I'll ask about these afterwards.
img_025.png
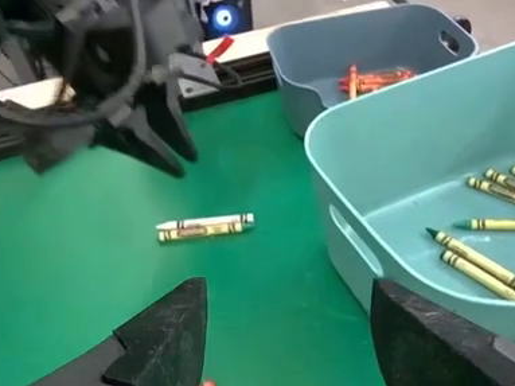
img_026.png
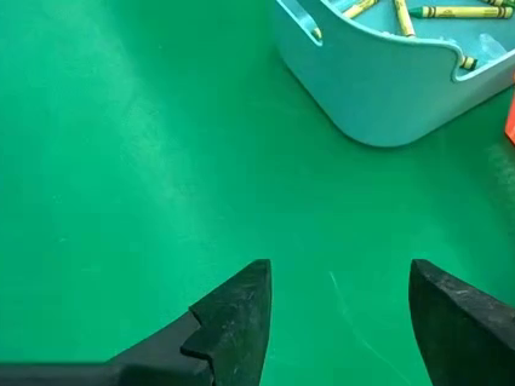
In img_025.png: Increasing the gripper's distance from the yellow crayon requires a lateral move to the left.
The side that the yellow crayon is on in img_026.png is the right.
